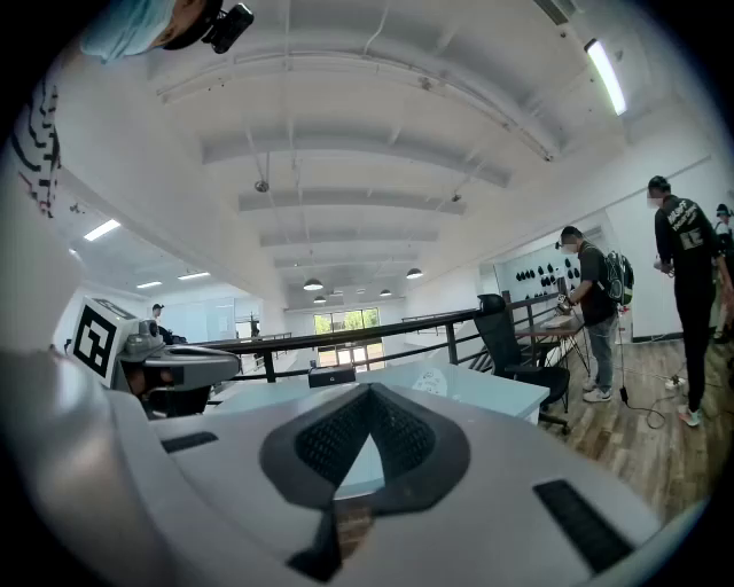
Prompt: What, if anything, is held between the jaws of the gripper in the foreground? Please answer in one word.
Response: Nothing

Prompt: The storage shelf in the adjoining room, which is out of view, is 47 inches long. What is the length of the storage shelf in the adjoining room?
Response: The storage shelf in the adjoining room is 47 inches long.

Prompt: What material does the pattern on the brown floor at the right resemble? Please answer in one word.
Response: Wood

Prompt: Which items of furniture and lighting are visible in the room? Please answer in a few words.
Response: Tables, an office chair, ceiling lights

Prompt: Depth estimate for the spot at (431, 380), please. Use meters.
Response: 0.62

